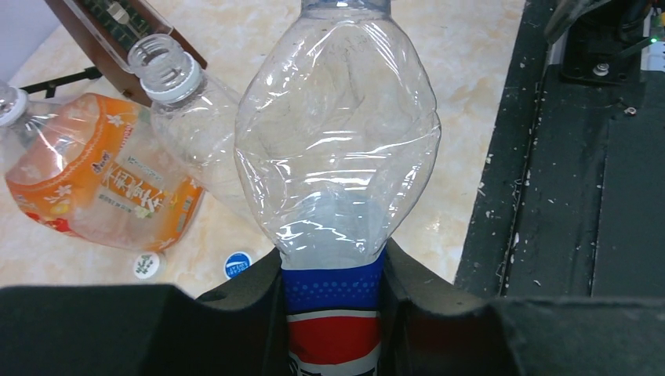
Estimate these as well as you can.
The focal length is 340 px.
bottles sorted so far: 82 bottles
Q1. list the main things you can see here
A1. plastic bottles, loose caps, a brown box-like object, gripper fingers

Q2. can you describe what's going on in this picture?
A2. a dark gripper is holding a clear plastic bottle with a blue, red and white label over a pale marbled surface. to the left are another clear bottle and one with an orange wrapper, with a couple of loose caps nearby. a dark strip with some metal hardware runs down the right side.

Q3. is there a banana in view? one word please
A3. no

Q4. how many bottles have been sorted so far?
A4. 82 bottles have been sorted so far.

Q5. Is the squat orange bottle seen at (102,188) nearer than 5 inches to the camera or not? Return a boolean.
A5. false

